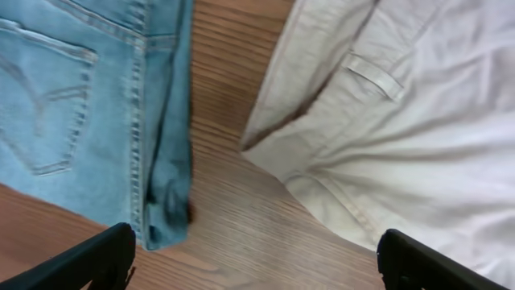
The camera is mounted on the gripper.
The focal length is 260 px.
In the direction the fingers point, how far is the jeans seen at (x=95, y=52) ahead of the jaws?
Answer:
0.161 m
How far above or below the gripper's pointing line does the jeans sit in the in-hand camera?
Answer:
0.046 m up
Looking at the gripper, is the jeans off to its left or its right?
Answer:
left
